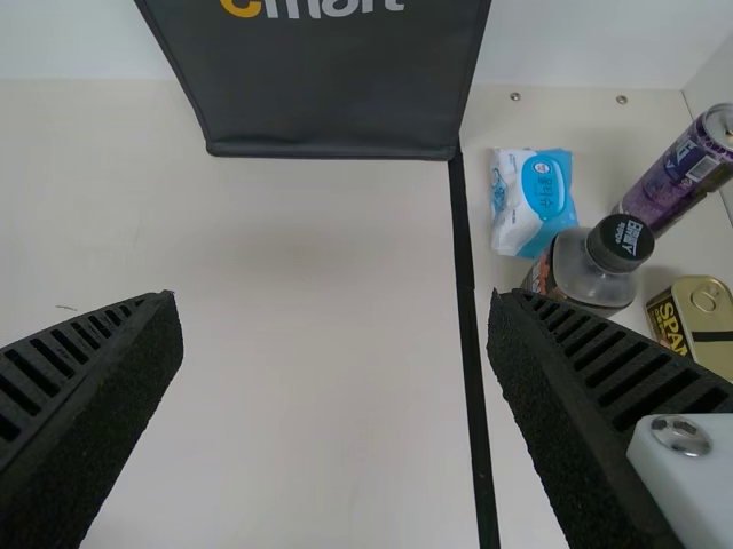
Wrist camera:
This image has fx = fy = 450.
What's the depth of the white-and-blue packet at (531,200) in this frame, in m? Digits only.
0.459
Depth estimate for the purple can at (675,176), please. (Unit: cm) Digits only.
41.6
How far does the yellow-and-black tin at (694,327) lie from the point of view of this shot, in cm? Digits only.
41.6
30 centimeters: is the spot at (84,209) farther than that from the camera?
Yes
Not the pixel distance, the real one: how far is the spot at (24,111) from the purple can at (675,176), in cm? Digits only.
75.5
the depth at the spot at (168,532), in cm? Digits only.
37.5
